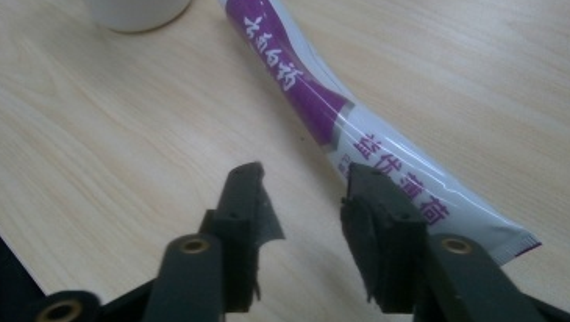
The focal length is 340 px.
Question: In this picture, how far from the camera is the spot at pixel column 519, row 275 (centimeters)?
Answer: 12.7

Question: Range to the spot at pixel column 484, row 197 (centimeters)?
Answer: 14.3

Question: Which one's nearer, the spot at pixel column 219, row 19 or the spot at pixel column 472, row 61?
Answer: spot at pixel column 472, row 61

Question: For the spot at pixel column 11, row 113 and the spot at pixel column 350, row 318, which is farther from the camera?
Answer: spot at pixel column 11, row 113

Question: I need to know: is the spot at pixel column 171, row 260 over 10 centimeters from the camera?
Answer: no

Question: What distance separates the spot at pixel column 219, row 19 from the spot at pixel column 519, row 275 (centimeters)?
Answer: 20.5

